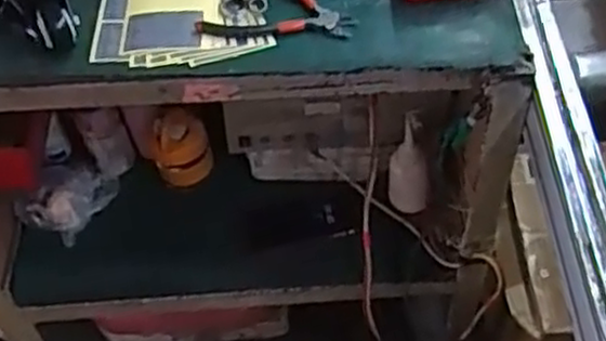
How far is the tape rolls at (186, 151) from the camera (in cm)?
115.8
